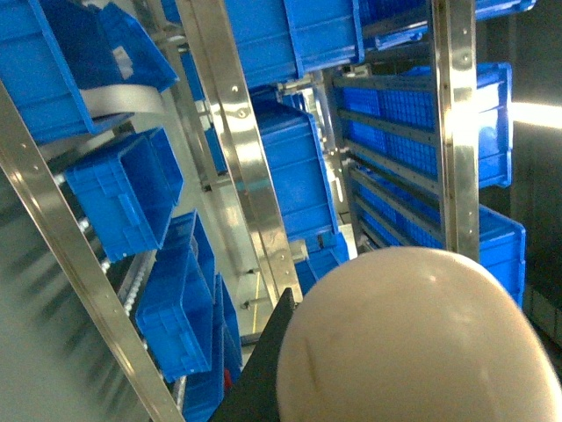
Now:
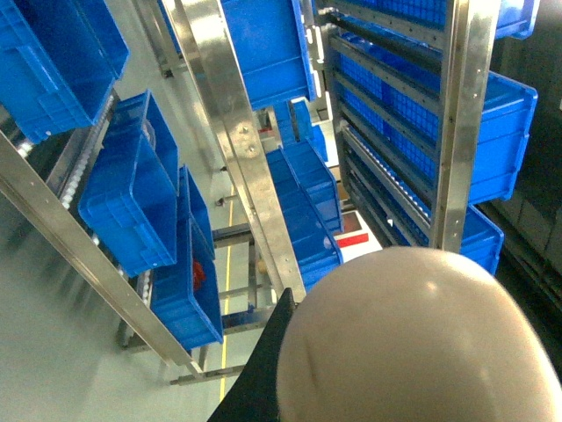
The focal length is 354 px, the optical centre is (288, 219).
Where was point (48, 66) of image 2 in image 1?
[136, 207]
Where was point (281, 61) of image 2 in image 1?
[312, 207]
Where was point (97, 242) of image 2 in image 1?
[146, 346]
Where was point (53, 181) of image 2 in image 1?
[121, 293]
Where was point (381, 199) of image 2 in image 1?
hidden
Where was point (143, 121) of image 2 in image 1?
[191, 238]
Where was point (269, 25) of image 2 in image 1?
[304, 183]
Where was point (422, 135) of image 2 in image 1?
hidden
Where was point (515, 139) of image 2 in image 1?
[514, 264]
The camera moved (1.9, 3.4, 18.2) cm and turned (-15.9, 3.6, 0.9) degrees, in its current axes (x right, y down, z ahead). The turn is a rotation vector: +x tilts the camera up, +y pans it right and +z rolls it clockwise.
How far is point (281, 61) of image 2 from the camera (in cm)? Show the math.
Same point in image 1: (312, 207)
Lens distortion: small
Without the rotation = (312, 207) rotated by (15.9, -3.6, -0.9) degrees = (289, 105)
Shift in y = 105 - 61 = 44 px
Pixels from centre = 105 - 219 = -114 px
Depth = (focal length * move down - pixels from centre * move ahead) / shift = (354 * 3.4 - (-114) * 18.2) / 44 = (1203.6 - (-2074.8)) / 44 = 3278.4 / 44 = 74.5 cm
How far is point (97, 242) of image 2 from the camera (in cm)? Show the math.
Same point in image 1: (146, 346)
Lens distortion: small
Without the rotation = (146, 346) rotated by (15.9, -3.6, -0.9) degrees = (130, 247)
Shift in x = 130 - 97 = 33 px
Pixels from centre = 130 - 288 = -158 px
Depth = (focal length * move right - pixels from centre * move ahead) / shift = (354 * 1.9 - (-158) * 18.2) / 33 = (672.6 - (-2875.6)) / 33 = 3548.2 / 33 = 107.5 cm
